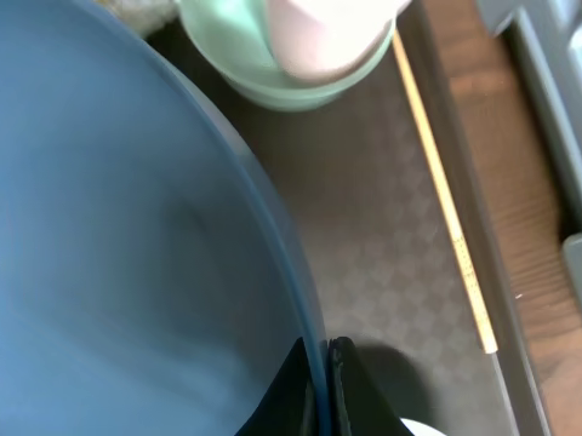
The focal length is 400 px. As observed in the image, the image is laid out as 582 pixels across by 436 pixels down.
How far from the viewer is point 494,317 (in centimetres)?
23.9

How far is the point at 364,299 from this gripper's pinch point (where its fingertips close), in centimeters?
14.8

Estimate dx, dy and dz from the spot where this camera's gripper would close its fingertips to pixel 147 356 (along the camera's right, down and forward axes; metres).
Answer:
(-0.055, 0.013, 0.042)

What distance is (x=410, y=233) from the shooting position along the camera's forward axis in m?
0.24

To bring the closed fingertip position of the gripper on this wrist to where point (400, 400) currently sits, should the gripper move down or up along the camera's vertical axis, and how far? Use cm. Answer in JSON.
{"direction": "down", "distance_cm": 7.5}

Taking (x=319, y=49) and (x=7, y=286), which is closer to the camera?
(x=7, y=286)

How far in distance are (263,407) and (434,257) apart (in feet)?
0.67

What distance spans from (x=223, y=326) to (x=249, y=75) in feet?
0.47

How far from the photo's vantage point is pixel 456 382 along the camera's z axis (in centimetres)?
23.3

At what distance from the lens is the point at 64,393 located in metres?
0.14

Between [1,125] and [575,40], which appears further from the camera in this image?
[575,40]

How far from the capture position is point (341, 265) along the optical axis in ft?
0.78

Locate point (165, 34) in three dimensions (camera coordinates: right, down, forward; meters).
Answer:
(-0.078, -0.115, 0.253)

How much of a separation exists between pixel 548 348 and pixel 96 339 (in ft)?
0.84

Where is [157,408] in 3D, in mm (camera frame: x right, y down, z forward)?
(-45, 65, 136)

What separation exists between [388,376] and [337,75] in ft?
0.58

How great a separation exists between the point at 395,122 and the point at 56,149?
0.631 ft

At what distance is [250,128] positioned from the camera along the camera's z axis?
24.7 centimetres

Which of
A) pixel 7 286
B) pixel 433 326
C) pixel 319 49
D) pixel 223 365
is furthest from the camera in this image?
pixel 433 326

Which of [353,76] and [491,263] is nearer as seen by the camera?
[353,76]

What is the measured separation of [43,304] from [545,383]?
275mm

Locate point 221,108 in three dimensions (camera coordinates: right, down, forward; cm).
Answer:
(-4.3, -6.8, 24.8)

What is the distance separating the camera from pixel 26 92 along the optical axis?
12.3 centimetres

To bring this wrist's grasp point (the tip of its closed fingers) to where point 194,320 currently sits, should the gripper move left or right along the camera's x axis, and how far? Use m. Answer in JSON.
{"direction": "left", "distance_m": 0.037}

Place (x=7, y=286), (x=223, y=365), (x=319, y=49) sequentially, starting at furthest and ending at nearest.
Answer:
(x=319, y=49)
(x=7, y=286)
(x=223, y=365)

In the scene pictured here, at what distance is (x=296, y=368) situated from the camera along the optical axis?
2.96 inches

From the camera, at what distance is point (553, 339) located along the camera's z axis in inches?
9.47
